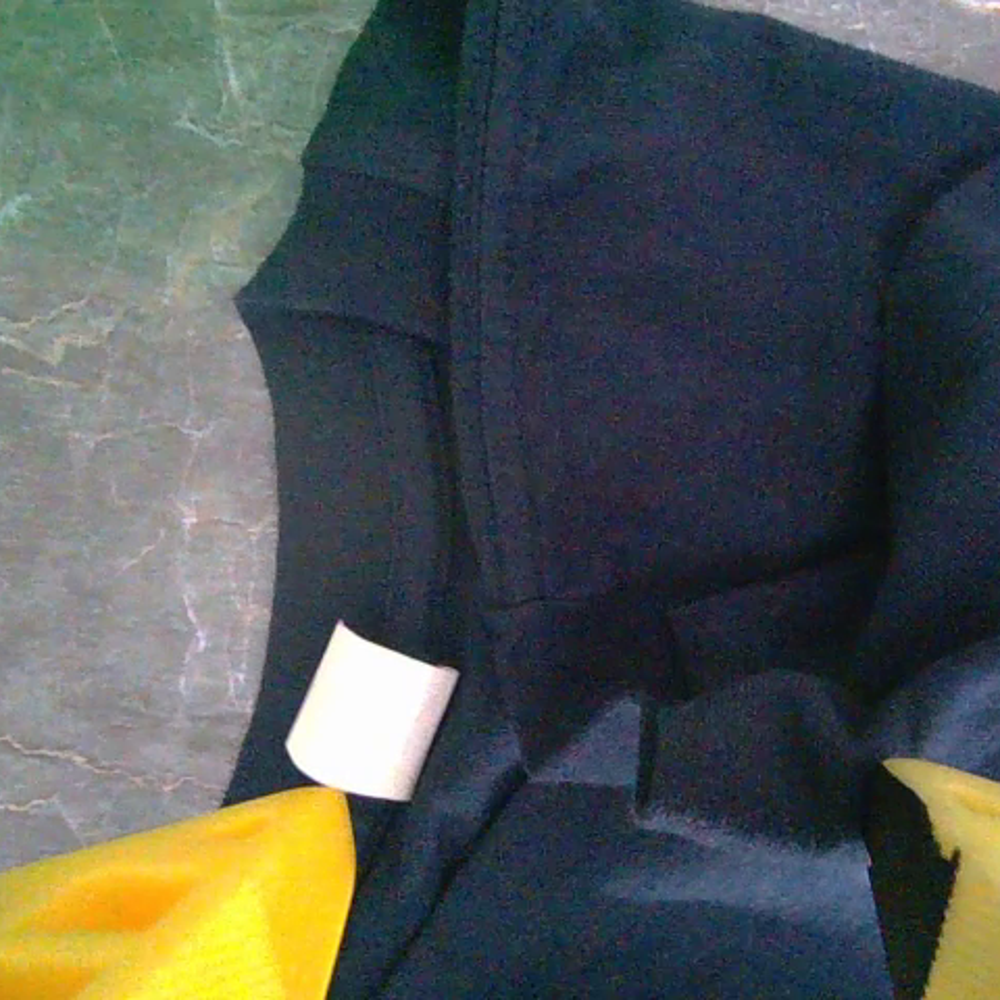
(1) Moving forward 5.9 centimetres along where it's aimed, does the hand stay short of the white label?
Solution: no
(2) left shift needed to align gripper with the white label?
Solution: yes
